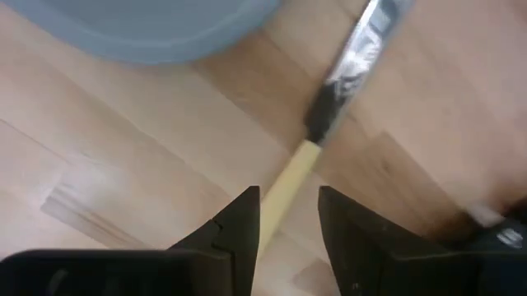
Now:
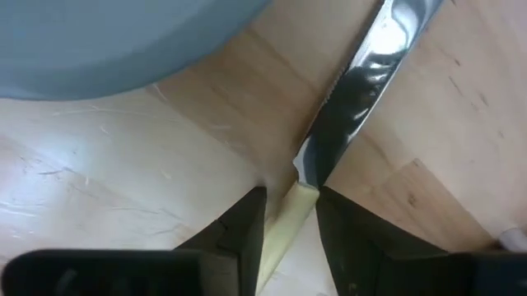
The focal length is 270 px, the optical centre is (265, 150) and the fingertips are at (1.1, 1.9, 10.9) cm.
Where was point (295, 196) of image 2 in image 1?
[300, 152]
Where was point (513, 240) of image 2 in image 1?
[480, 212]
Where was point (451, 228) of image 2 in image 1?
[423, 196]
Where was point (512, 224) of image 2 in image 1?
[475, 194]
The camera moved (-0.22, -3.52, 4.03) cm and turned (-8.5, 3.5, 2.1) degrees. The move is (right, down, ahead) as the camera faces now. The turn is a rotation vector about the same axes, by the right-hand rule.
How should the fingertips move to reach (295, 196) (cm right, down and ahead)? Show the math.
In image 1: (300, 152)
Lens distortion: small
With the camera's turn undone = (300, 152) rotated by (8.5, -3.5, -2.1) degrees = (283, 111)
Disparity in y = 111 − 196 = -85 px
Pixels from centre = 111 − 150 = -39 px
Depth = (focal length × move down − pixels from centre × move ahead) ÷ disparity = (270 × (-3.52) − (-39) × 4.03) ÷ (-85) = (-950.4 − (-157.17)) ÷ (-85) = -793.23 ÷ (-85) = 9.3 cm
Right of the camera = (x − centre x) × depth ÷ focal length = (295 − 265) × 9.3 ÷ 270 = 1.0 cm
Down from the camera = (y − centre y) × depth ÷ focal length = (196 − 150) × 9.3 ÷ 270 = 1.6 cm
Offset = (right, down, depth) − fingertips = (1.0, 1.6, 9.3) − (1.1, 1.9, 10.9) = (-0.1, -0.3, -1.6) cm
Would closing now pinch that exact spot? yes
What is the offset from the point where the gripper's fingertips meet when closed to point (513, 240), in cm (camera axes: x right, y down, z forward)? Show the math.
In image 1: (480, 212)
Lens distortion: small
With the camera's turn undone = (480, 212) rotated by (8.5, -3.5, -2.1) degrees = (452, 162)
Disparity in y = 162 − 240 = -78 px
Pixels from centre = 162 − 150 = 12 px
Depth = (focal length × move down − pixels from centre × move ahead) ÷ disparity = (270 × (-3.52) − 12 × 4.03) ÷ (-78) = (-950.4 − 48.36) ÷ (-78) = -998.76 ÷ (-78) = 12.8 cm
Right of the camera = (x − centre x) × depth ÷ focal length = (513 − 265) × 12.8 ÷ 270 = 11.8 cm
Down from the camera = (y − centre y) × depth ÷ focal length = (240 − 150) × 12.8 ÷ 270 = 4.3 cm
Offset = (right, down, depth) − fingertips = (11.8, 4.3, 12.8) − (1.1, 1.9, 10.9) = (10.7, 2.4, 1.9) cm
Would closing now pinch that exact spot? no
